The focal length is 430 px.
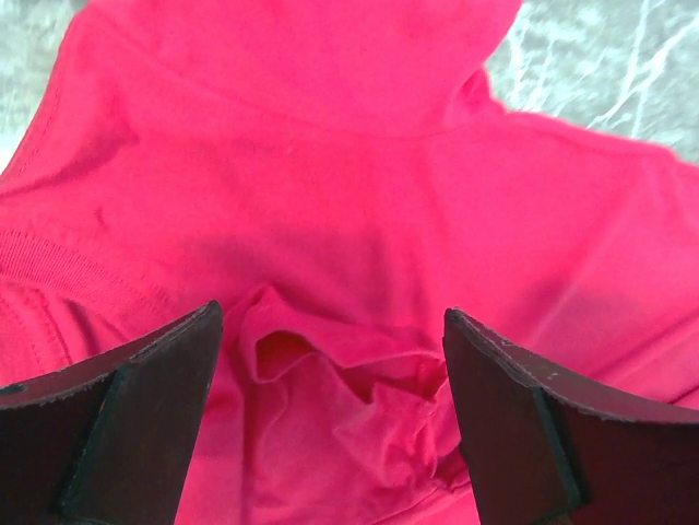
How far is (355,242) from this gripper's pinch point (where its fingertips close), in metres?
0.088

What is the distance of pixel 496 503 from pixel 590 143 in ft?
0.909

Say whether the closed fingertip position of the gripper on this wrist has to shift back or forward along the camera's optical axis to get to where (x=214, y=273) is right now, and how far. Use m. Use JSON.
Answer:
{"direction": "forward", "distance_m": 0.053}

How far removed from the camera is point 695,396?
1.194ft

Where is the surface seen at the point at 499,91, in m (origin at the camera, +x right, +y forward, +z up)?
(0.094, 0.263, 0.108)

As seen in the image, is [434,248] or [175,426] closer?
[175,426]

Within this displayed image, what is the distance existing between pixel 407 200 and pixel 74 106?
0.164 meters

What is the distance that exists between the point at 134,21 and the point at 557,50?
0.828ft

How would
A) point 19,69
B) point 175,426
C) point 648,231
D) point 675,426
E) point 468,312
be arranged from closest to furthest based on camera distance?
point 675,426 < point 175,426 < point 19,69 < point 468,312 < point 648,231

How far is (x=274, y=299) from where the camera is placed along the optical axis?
21.5 centimetres

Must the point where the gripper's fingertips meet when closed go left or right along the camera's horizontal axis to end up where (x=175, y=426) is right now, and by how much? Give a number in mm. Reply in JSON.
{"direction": "left", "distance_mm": 39}

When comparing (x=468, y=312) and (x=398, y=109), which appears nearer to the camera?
(x=398, y=109)

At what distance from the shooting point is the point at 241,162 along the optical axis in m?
0.204

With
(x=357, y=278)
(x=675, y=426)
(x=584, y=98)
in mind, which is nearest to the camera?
(x=675, y=426)

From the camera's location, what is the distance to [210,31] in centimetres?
19.4

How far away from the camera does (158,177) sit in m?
0.191

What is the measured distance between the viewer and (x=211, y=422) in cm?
20.5

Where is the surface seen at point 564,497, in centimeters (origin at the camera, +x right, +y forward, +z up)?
(3.4, 6.7, -3.7)

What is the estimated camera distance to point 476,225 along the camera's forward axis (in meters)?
0.262

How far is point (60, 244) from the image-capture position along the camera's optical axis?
17.3 centimetres

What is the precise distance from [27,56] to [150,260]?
94 millimetres

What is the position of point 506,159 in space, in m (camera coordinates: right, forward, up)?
(0.099, 0.267, 0.066)

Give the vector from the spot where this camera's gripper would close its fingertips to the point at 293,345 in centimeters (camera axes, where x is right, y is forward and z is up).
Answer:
(-2.2, 6.9, -2.3)

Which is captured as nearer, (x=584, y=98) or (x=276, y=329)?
(x=276, y=329)

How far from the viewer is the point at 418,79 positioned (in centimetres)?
23.6

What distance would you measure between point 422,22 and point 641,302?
266mm

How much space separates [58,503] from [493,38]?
289 millimetres
